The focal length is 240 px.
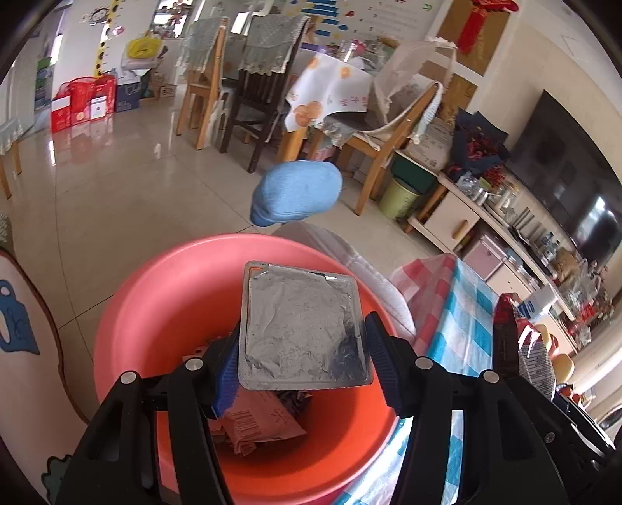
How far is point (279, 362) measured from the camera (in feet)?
0.304

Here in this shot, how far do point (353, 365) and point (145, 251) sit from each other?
90.8 cm

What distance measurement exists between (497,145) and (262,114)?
1.470m

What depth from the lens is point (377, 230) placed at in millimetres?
1361

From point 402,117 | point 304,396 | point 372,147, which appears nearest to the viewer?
point 304,396

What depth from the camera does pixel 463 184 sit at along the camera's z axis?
3.634 ft

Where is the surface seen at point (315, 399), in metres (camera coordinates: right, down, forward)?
(0.003, 0.182, 0.268)

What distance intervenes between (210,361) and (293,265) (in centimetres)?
15.0

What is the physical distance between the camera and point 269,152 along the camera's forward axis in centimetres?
137.5

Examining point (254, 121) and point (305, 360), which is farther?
point (254, 121)

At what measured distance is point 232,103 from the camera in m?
1.197

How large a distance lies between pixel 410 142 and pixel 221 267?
1.507m

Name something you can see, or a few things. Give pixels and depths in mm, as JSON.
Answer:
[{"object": "flat silver foil packet", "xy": [301, 329], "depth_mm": 103}, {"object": "worktop", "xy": [462, 329], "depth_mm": 306}, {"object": "orange-pink basin", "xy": [156, 310], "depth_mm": 159}]

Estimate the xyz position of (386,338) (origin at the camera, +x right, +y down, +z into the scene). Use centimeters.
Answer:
(3.1, 3.4, 9.2)

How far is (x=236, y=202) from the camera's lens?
3.615 ft

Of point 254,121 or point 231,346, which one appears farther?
point 254,121

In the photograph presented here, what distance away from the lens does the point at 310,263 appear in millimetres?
221

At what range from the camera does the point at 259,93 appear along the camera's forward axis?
105.3cm
